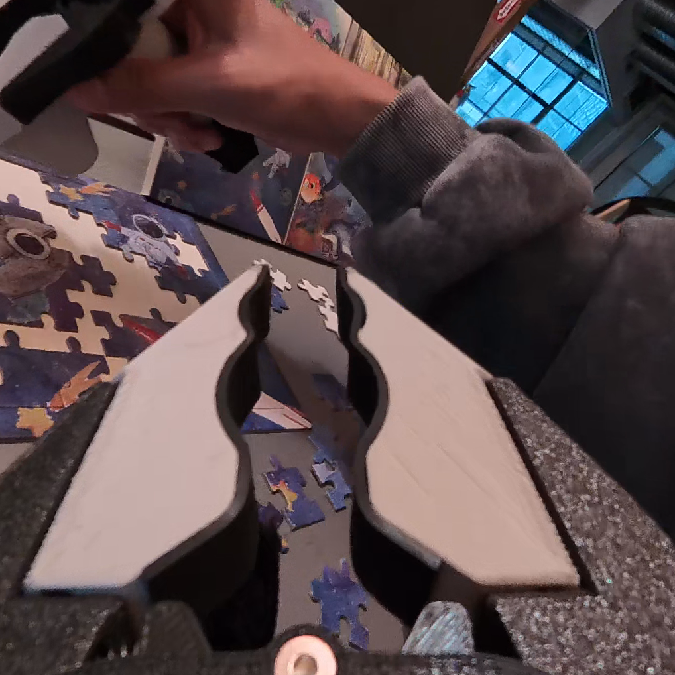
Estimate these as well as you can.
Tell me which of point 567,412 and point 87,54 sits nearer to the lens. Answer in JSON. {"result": "point 87,54"}
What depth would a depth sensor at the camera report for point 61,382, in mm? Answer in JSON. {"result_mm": 224}
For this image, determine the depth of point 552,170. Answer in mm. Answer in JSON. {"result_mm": 272}
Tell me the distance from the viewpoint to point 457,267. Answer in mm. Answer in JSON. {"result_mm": 278}
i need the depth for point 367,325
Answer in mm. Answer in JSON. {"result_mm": 111}
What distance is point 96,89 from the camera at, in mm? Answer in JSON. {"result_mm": 224}
